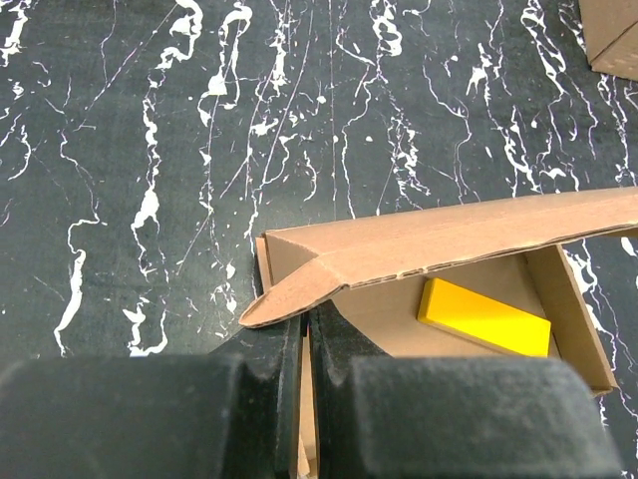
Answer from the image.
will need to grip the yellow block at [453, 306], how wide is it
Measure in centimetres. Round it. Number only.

3

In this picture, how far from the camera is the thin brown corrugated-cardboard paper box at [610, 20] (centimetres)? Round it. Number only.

36

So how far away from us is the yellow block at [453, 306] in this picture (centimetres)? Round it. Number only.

26

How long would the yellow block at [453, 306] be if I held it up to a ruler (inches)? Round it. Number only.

4

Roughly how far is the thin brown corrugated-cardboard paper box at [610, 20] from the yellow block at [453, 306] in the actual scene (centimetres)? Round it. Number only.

32

